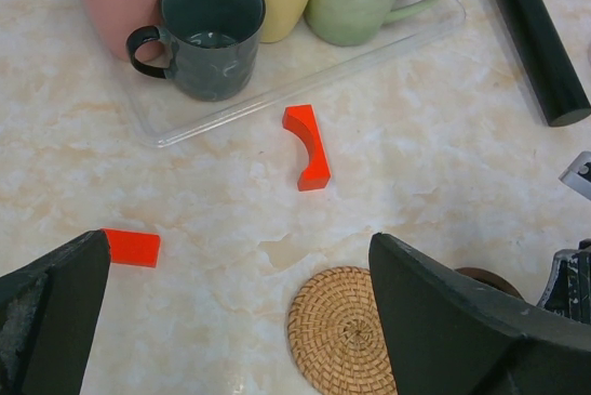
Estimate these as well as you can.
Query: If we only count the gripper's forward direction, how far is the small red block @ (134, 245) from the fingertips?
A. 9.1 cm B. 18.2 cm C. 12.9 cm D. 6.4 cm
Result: C. 12.9 cm
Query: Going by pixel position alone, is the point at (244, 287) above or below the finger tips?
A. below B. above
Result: A. below
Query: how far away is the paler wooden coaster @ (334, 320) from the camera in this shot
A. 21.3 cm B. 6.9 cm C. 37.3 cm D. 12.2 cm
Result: C. 37.3 cm
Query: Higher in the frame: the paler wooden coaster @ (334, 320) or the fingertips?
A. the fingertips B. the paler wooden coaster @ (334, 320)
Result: A. the fingertips
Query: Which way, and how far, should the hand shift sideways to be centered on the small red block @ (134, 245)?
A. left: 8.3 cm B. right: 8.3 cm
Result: A. left: 8.3 cm
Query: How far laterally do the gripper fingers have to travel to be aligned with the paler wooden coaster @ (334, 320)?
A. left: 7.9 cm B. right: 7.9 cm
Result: B. right: 7.9 cm
